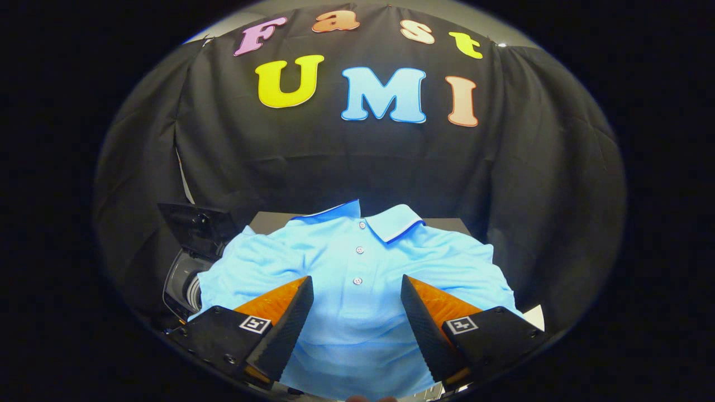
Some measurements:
Q1. What's the difference between how far the tabletop at (268, 220) is and how far point (416, 290) is from the camera? Roughly is fine.
A1. 168 mm

Q2. How much farther off is point (315, 79) than the shirt at (357, 262)? Roughly is fine.
A2. 369 mm

Q3. Point (230, 281) is how far from the camera? Roughly is fine.
A3. 149 mm

